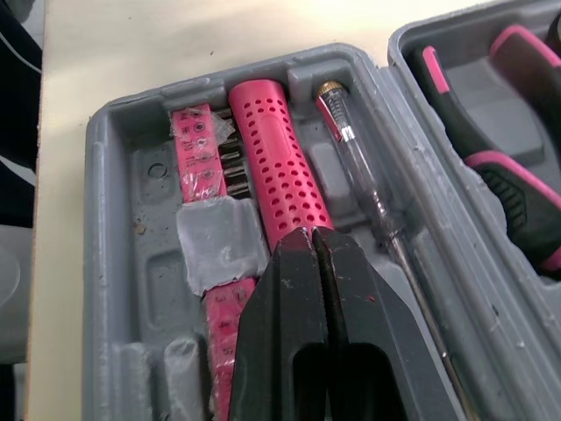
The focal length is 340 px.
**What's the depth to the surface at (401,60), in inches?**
Somewhere near 5.5 in.

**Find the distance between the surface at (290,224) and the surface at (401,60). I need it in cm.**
The distance is about 8.4 cm.

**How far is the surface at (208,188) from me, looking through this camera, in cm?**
Estimated at 12.4 cm.

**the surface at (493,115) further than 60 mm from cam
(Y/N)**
Y

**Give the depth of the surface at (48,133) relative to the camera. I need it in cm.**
I'd estimate 17.1 cm.

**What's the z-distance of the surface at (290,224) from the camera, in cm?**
Depth: 11.3 cm.

